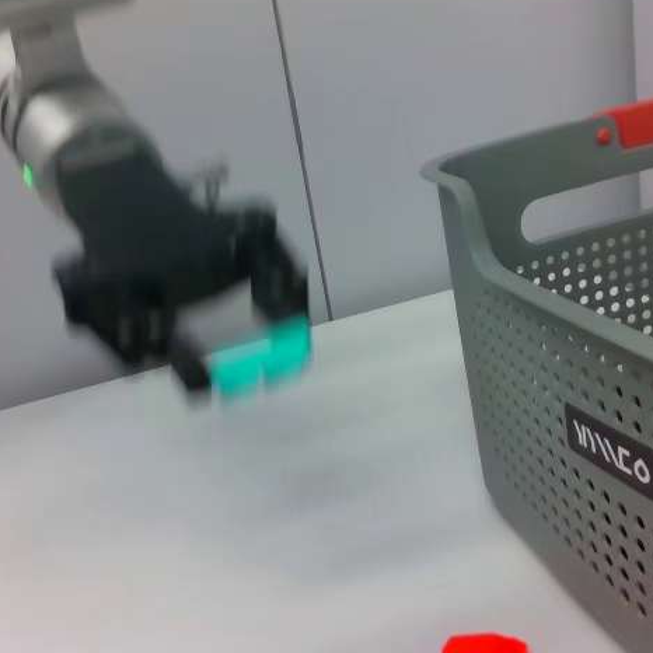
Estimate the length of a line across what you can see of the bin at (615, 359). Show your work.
True size ≈ 25.2 cm
Opposite edges: (573, 122), (573, 597)
Size in pixels = 597 - 122 = 475 px
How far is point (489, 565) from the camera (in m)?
0.441
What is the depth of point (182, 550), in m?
0.504
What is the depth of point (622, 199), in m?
0.856
